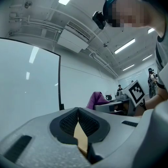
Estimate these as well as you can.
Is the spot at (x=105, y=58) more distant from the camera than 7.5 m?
no
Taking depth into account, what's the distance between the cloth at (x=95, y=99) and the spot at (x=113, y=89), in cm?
around 410.5 cm
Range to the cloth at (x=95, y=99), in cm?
around 18.1 cm
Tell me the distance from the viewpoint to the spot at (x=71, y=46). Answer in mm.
around 1383 mm
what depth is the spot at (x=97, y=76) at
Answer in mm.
around 2407 mm
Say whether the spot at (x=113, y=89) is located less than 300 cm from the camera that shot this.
no
